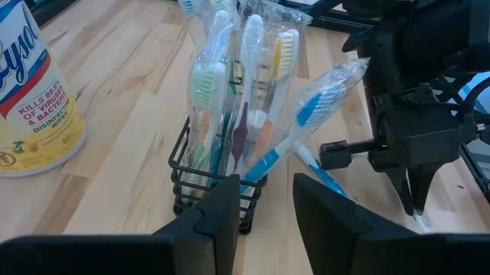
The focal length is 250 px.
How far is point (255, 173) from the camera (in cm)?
18.1
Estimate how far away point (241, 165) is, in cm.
18.7
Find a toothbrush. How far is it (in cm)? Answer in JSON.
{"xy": [286, 46], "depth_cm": 14.8}
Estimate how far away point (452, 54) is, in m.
0.197
